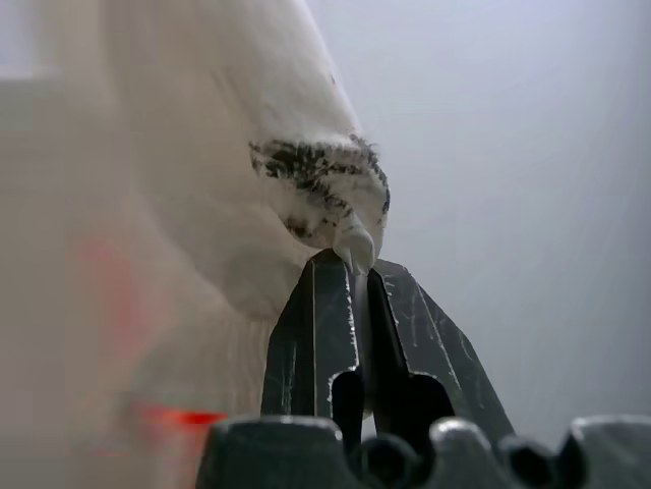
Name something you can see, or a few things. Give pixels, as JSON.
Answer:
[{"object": "shorts", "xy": [219, 173]}]

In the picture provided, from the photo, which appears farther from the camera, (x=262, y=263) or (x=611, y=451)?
(x=262, y=263)

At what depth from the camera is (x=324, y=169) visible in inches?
2.91

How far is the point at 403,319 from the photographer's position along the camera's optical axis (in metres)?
0.07

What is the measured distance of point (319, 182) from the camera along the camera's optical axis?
2.93 inches

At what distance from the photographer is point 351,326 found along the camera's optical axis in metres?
0.07

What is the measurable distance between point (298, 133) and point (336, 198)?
14 mm

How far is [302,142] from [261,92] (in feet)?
0.04

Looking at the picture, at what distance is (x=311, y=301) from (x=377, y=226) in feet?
0.07

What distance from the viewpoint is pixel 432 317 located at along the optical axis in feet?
0.23

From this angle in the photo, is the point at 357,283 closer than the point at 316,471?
No

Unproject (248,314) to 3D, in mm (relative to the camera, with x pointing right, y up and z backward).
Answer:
(-20, -21, -113)

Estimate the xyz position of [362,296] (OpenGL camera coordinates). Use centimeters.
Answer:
(0.8, -1.0, -7.6)

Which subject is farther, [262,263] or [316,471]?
[262,263]

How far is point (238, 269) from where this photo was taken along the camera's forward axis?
106 mm

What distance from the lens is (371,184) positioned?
0.08 metres

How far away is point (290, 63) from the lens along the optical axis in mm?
78
